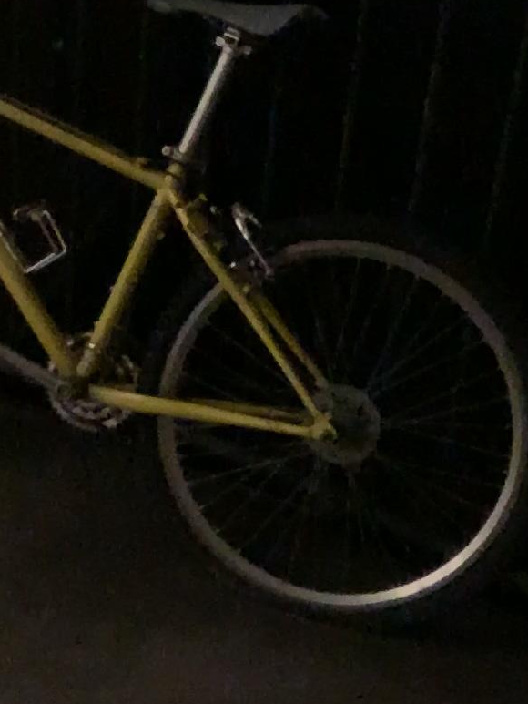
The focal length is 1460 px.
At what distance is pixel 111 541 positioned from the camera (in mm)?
2374

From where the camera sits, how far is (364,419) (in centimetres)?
228

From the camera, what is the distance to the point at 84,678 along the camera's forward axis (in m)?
2.09

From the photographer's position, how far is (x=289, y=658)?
2171mm

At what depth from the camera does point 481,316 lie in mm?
2154

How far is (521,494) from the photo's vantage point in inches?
86.1

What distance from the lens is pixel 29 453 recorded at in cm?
257
